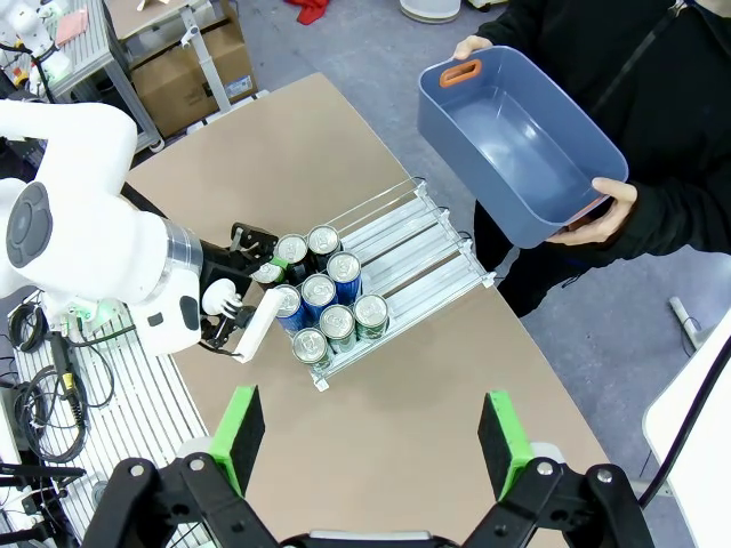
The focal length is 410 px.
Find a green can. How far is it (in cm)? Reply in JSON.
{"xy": [371, 307], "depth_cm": 60.1}
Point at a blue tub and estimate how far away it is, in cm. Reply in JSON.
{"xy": [506, 128], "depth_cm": 58.7}
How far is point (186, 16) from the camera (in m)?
1.303
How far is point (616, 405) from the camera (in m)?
1.525
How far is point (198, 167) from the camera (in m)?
0.857
